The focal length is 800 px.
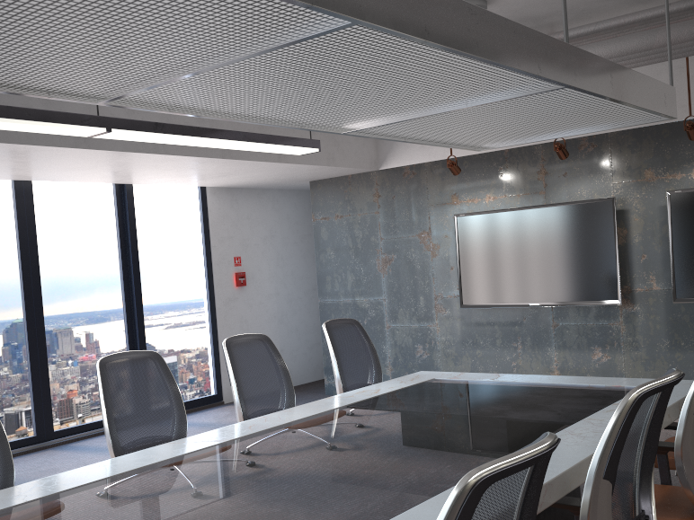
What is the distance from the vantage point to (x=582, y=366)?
7505 mm

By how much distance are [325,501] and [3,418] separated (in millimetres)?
5494

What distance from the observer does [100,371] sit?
13.5ft

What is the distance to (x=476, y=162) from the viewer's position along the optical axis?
8.09 metres

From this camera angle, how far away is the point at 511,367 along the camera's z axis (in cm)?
794

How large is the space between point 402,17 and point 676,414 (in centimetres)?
251

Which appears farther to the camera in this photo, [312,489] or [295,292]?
[295,292]

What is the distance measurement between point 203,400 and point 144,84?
6.46 m

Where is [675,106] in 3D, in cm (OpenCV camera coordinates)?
(202, -94, 503)

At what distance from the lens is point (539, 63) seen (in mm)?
3467

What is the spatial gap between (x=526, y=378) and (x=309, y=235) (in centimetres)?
601

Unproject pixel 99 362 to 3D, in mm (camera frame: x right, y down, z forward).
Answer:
(-1308, 541, 4148)

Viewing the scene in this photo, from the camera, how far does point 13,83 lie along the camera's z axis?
291 centimetres

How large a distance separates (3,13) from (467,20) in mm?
1617

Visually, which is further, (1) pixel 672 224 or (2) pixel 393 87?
(1) pixel 672 224

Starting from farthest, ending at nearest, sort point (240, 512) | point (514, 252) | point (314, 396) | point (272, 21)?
point (314, 396) > point (514, 252) > point (240, 512) > point (272, 21)

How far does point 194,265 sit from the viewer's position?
910cm

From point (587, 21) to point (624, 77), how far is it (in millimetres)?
2504

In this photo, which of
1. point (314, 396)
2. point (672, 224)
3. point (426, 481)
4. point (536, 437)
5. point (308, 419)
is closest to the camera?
point (426, 481)

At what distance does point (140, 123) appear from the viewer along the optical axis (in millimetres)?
4954

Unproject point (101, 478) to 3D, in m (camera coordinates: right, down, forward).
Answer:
(-1.02, 0.90, 3.23)

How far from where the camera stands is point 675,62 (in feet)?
22.7

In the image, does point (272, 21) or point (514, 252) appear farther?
point (514, 252)
